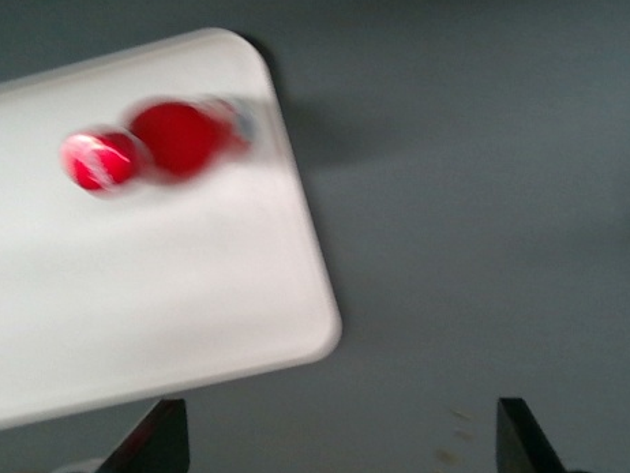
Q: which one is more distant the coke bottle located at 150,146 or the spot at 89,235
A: the spot at 89,235
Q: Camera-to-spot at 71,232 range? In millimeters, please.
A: approximately 447 millimetres
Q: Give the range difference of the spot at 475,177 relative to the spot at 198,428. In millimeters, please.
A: approximately -88 millimetres
